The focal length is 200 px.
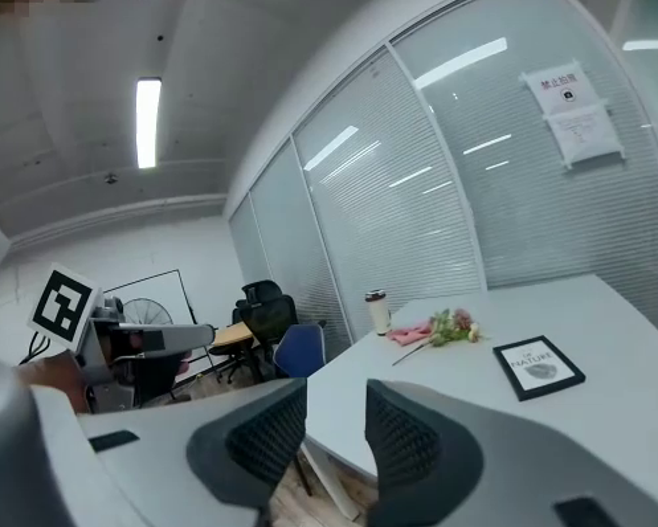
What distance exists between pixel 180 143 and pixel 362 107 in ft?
9.880

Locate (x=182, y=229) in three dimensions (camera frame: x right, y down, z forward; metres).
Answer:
(-2.480, -0.612, 2.981)

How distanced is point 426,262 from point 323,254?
0.871 metres

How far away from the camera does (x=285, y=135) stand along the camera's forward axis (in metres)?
1.759

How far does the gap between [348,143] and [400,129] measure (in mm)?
393

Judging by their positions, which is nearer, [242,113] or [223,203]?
[242,113]

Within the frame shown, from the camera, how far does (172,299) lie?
243.6 cm

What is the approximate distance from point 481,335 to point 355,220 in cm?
107.4

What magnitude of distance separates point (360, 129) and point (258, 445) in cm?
153.4

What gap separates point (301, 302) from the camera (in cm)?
210.3

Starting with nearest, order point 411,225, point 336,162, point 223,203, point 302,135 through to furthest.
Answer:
point 411,225
point 336,162
point 302,135
point 223,203

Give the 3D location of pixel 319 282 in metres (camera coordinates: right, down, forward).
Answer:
(-0.085, 0.175, 1.817)

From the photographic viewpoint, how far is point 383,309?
775mm

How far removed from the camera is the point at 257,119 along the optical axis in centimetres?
209.4

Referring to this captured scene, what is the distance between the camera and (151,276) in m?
2.572

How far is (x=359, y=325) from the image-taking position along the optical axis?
5.122 ft

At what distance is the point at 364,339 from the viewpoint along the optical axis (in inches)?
31.84

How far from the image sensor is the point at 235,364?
2.493 meters

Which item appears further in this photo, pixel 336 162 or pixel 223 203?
pixel 223 203

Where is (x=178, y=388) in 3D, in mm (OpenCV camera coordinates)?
(-2343, 1857, 2311)

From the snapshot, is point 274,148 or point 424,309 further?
point 274,148

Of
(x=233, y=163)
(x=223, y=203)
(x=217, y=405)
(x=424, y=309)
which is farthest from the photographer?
(x=223, y=203)

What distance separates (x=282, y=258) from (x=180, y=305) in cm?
176.4
